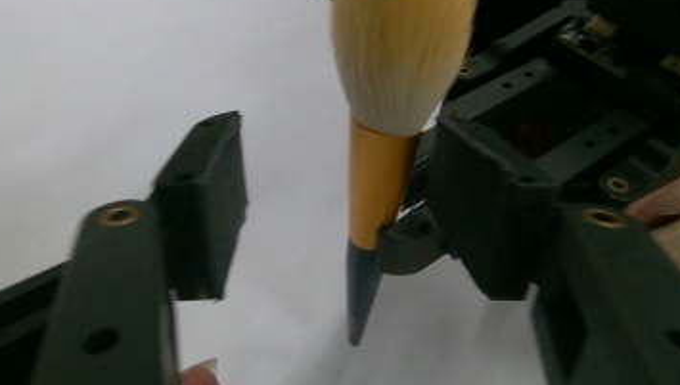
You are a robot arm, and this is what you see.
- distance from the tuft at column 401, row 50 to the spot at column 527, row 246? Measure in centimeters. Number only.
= 4.5
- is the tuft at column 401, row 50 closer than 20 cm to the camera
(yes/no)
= Yes.
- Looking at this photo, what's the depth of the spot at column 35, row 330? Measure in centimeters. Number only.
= 6.9
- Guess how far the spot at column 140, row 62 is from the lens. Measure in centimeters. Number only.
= 29.3
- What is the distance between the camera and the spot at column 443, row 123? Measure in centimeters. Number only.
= 10.3
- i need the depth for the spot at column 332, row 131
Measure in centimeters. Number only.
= 34.6
